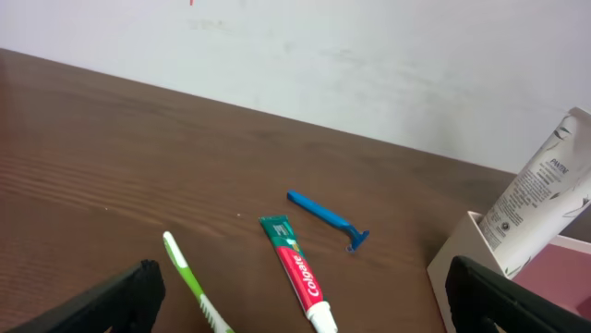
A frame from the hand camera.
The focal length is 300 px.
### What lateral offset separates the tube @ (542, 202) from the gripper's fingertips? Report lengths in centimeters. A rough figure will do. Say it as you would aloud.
Right by twenty centimetres.

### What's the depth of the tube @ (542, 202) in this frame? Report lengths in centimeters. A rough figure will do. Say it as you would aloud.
Twenty-four centimetres.

